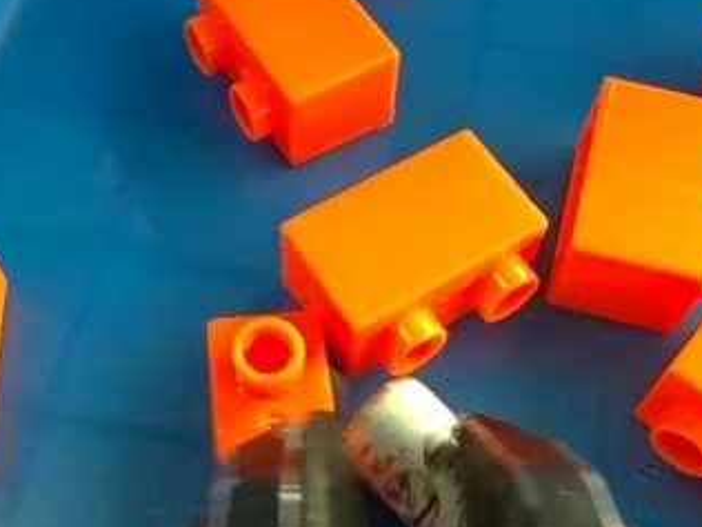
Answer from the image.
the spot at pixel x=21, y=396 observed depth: 0.12 m
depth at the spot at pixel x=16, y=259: 0.13 m
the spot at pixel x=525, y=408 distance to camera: 0.12 m
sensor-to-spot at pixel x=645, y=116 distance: 0.13 m
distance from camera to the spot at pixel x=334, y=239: 0.12 m
